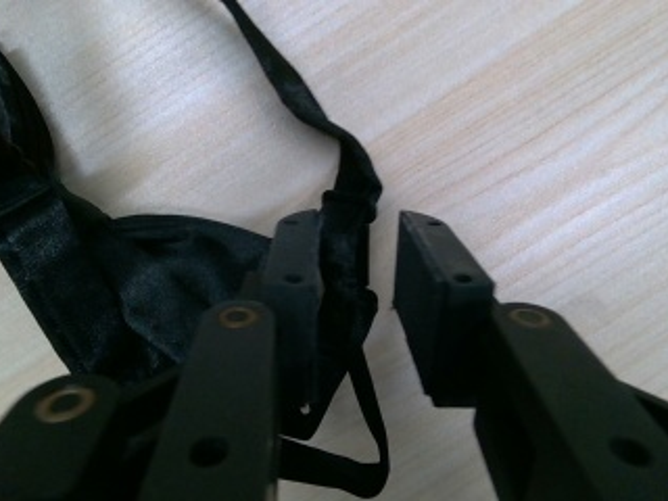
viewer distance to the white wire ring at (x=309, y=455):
No white wire ring in view.
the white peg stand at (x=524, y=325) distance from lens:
No white peg stand in view.
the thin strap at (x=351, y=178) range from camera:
11.4cm.
